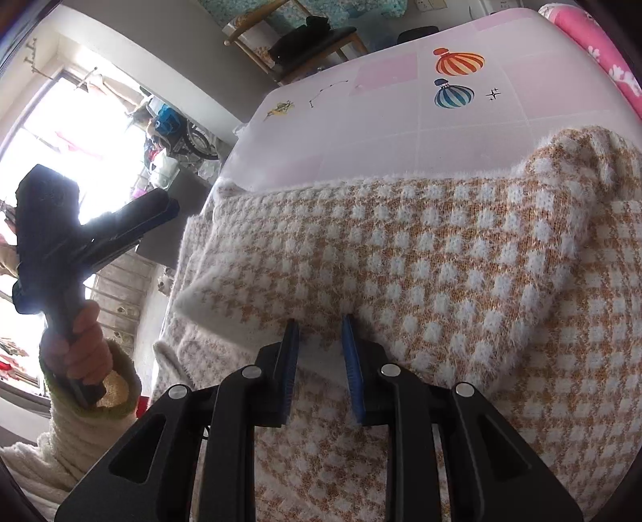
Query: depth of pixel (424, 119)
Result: ~17.6 centimeters.
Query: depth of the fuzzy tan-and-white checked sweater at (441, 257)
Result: ~9.1 centimeters.
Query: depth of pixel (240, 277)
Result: ~15.6 centimeters.
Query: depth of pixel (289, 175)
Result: ~26.0 centimeters.
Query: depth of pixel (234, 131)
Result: ~116.5 centimeters.
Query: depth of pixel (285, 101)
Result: ~36.1 centimeters.
